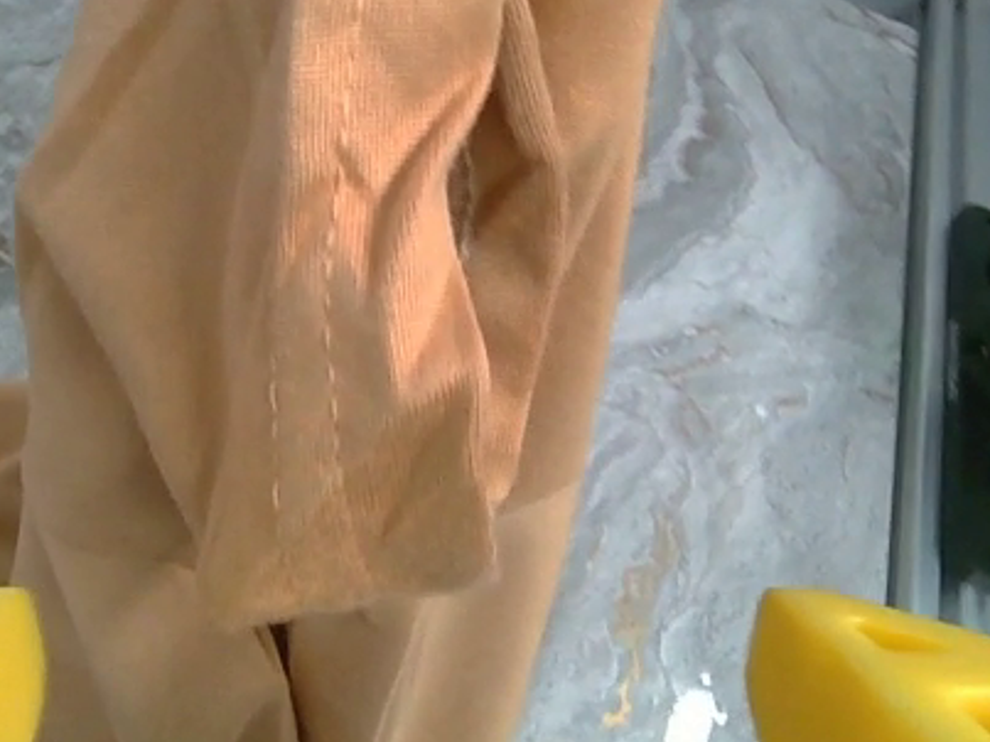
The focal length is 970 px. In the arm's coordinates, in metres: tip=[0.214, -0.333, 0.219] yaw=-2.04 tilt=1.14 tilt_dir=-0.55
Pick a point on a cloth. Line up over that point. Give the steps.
Cloth: at (327, 180)
Where the gripper would land: (394, 644)
Error right in the image ≈ -0.011 m
Error up in the image ≈ 0.025 m
Image right, in the arm's axes = (cos(yaw), sin(yaw)) = (cos(-2.04), sin(-2.04)) = (-0.452, -0.892)
Image up, in the arm's axes = (-sin(yaw), cos(yaw)) = (0.892, -0.452)
Move = error right · image right + error up · image up = -0.011 · (-0.452, -0.892) + 0.025 · (0.892, -0.452) = (0.027, -0.001) m
Target = tip + move = (0.214, -0.333) + (0.027, -0.001) = (0.241, -0.334) m
Length of the move = √(0.027² + (-0.001)²) = 0.027 m
Already lined up (within 0.02 m)? 0.027 ≥ 0.02, so no
